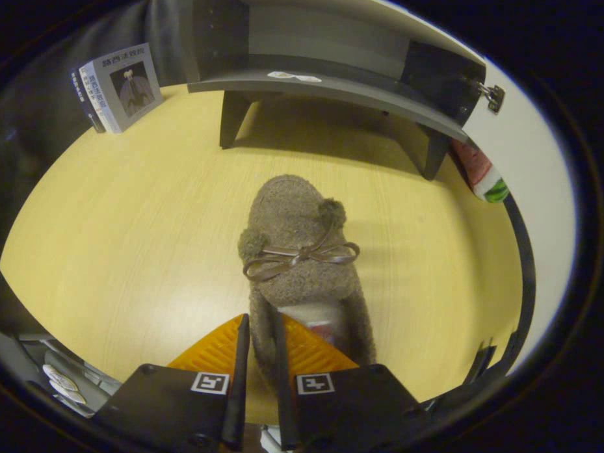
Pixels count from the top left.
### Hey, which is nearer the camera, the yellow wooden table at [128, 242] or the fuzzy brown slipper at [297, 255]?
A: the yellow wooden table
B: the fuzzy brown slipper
B

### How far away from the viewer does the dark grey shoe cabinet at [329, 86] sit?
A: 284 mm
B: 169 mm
B

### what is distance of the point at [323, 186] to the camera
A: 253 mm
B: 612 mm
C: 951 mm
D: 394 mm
A

